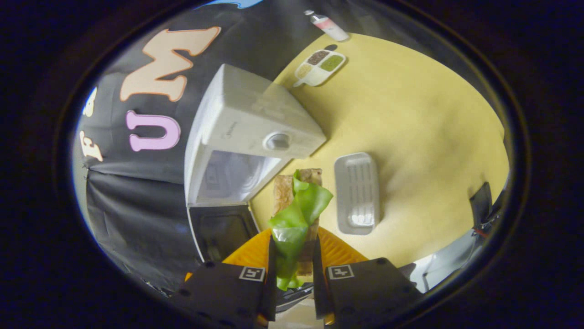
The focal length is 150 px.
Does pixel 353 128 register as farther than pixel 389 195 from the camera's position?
Yes

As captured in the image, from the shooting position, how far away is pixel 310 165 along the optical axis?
36.3cm

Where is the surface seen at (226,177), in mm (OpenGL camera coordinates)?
(-263, -41, -540)

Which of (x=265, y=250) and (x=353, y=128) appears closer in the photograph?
(x=265, y=250)

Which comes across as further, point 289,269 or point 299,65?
point 299,65

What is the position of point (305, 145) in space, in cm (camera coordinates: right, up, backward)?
(2.6, 5.3, -29.5)

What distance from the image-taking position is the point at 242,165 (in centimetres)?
49.7

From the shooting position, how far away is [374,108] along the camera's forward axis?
24.6cm

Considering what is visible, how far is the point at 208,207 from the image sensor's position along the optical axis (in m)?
0.41

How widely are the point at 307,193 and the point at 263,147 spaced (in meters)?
0.17

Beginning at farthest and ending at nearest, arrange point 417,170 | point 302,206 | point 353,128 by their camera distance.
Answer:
point 353,128, point 417,170, point 302,206

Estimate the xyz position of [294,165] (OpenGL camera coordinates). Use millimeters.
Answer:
(6, 8, -400)

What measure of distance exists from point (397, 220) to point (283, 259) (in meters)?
0.24

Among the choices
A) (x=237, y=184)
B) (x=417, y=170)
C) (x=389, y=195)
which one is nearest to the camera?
(x=417, y=170)

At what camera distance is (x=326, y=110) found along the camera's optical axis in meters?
0.33

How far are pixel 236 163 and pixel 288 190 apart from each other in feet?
1.51

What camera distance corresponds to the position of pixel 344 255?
0.08 metres

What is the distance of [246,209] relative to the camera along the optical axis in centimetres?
50.7

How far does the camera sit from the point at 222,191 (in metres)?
0.49

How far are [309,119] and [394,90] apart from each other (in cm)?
21.5

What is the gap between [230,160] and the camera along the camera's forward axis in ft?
1.85

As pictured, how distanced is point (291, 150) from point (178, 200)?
2.934 ft

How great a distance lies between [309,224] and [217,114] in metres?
0.17
